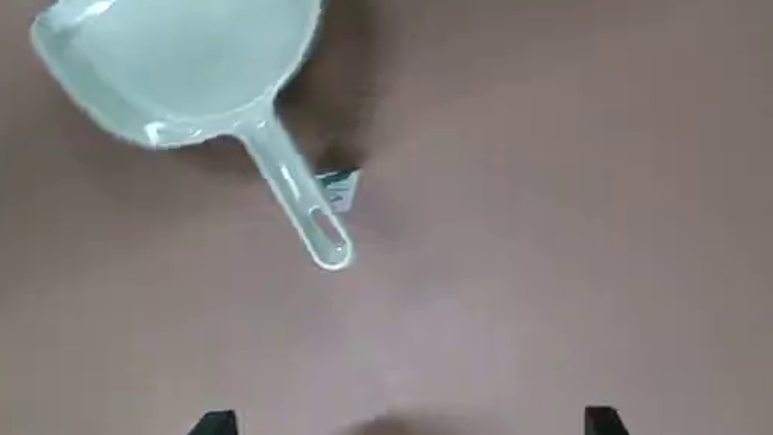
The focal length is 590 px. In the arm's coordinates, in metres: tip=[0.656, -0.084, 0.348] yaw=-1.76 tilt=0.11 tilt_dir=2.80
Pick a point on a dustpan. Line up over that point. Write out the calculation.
Dustpan: pixel (176, 43)
Spot straight below the gripper: (447, 179)
Error right in the picture ≈ -0.217 m
Error up in the picture ≈ 0.111 m
Picture right, in the arm's axes = (cos(yaw), sin(yaw)) = (cos(-1.76), sin(-1.76)) = (-0.188, -0.982)
Picture up, in the arm's axes = (-sin(yaw), cos(yaw)) = (0.982, -0.188)
Move = error right * picture right + error up * picture up = -0.217 * (-0.188, -0.982) + 0.111 * (0.982, -0.188) = (0.150, 0.192) m
Target = tip + move = (0.656, -0.084) + (0.150, 0.192) = (0.806, 0.108) m
Length of the move = sqrt(0.150^2 + 0.192^2) = 0.244 m
Lined up to begin with (within 0.02 m)? 0.244 >= 0.02, so no
